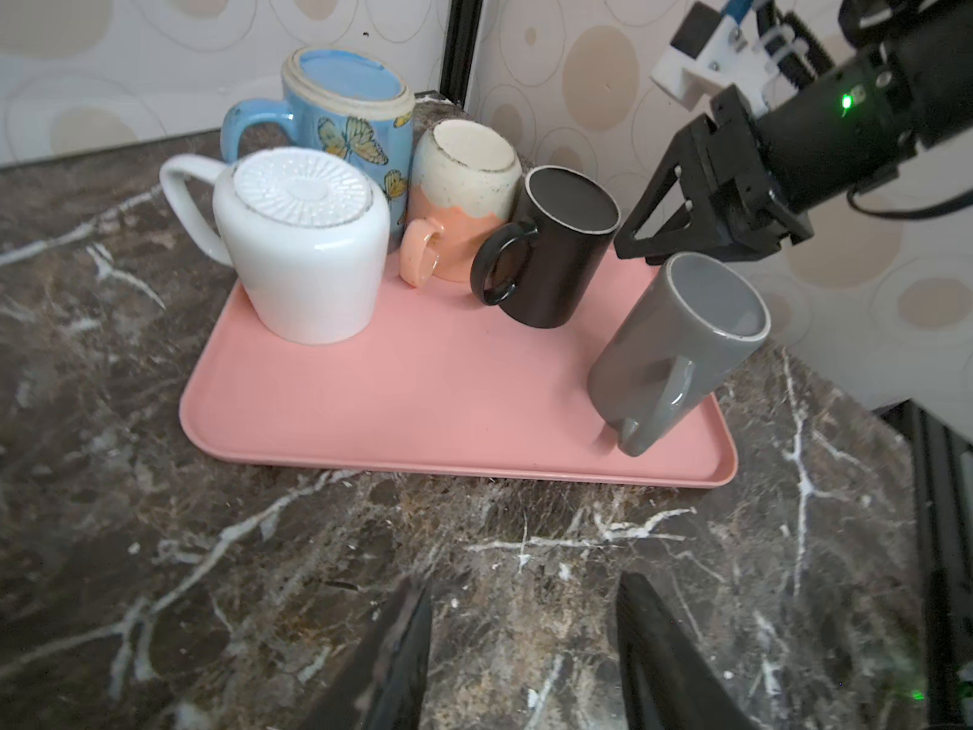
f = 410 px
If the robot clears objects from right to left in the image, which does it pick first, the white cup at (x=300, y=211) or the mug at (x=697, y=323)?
the mug
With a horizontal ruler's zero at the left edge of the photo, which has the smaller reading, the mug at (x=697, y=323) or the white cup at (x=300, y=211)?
the white cup
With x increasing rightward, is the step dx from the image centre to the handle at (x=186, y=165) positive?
no
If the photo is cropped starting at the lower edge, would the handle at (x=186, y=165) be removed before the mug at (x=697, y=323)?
no
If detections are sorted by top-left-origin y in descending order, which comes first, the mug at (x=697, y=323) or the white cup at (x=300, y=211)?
the mug
